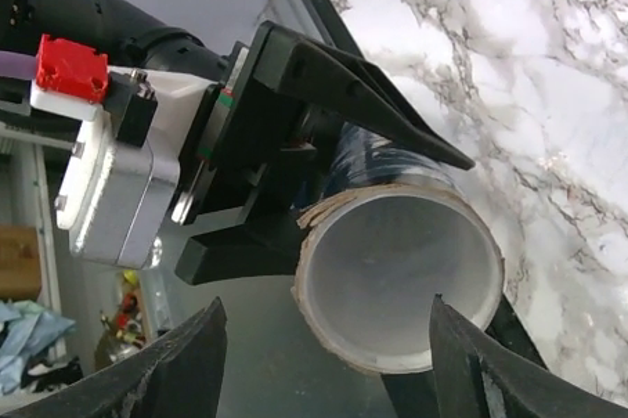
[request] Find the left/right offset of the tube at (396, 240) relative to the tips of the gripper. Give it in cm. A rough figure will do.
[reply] right 2
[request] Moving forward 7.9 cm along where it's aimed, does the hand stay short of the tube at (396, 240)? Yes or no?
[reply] no
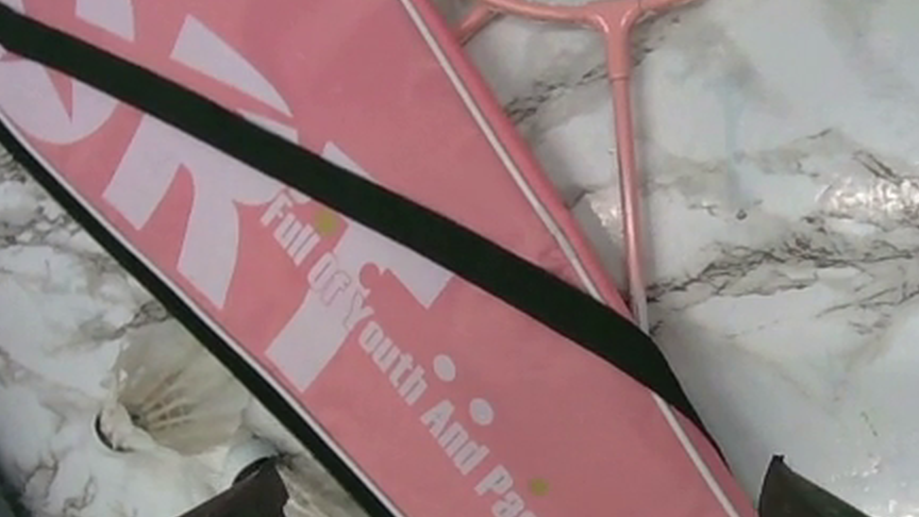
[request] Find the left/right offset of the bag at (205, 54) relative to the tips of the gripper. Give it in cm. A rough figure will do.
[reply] left 15
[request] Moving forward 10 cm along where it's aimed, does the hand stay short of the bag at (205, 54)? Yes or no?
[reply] yes
